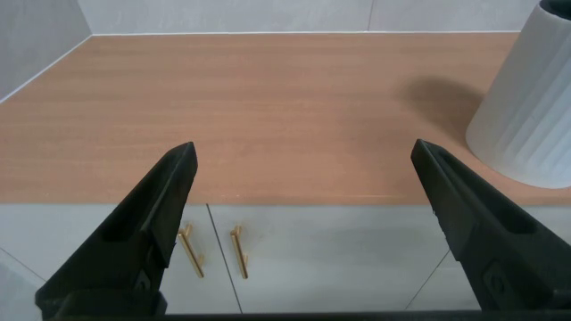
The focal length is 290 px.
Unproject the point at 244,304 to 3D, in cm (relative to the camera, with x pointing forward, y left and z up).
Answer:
(75.0, 11.2, -37.3)

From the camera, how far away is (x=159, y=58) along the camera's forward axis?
0.71 m

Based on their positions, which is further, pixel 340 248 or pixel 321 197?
pixel 340 248

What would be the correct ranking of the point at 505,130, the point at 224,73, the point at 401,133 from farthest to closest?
the point at 224,73 > the point at 401,133 > the point at 505,130

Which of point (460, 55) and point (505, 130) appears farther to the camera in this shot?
point (460, 55)

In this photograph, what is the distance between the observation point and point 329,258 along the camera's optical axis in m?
0.53

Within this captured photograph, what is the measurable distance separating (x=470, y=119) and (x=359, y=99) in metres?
0.20

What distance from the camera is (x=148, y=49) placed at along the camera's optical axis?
0.75 metres

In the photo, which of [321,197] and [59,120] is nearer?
[321,197]

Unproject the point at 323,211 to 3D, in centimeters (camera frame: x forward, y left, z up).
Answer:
(40.6, -5.2, -6.9)

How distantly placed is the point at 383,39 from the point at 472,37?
0.26 meters

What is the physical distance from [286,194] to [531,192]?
34.1 centimetres

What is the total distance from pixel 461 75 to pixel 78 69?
0.88 meters

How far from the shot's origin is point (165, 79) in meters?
0.63

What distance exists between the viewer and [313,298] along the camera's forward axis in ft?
2.34

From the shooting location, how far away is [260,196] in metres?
0.39

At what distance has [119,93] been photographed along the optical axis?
589 millimetres

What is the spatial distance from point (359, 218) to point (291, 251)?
150mm

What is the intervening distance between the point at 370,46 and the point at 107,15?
2.420ft

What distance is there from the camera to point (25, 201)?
39.0 cm

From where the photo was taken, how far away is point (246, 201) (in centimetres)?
38.9

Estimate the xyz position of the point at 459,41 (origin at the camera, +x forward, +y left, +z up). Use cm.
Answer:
(79.0, -47.6, 33.4)

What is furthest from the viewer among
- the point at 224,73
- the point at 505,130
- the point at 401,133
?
the point at 224,73
